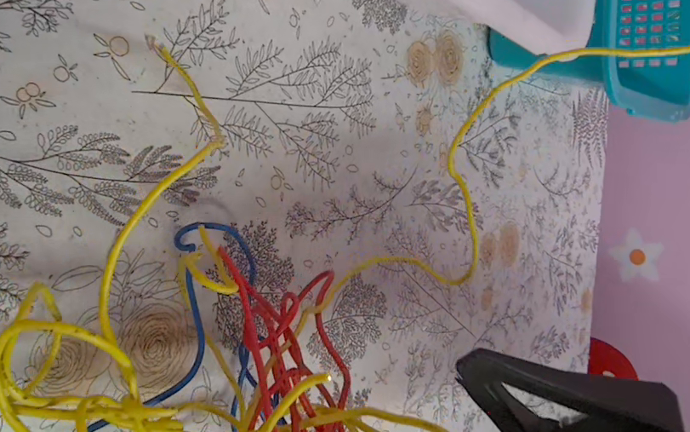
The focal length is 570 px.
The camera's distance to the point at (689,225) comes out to 71 cm.
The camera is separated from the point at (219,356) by 29 cm.
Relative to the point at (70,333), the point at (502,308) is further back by 31 cm.
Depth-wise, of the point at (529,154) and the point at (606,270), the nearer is the point at (529,154).
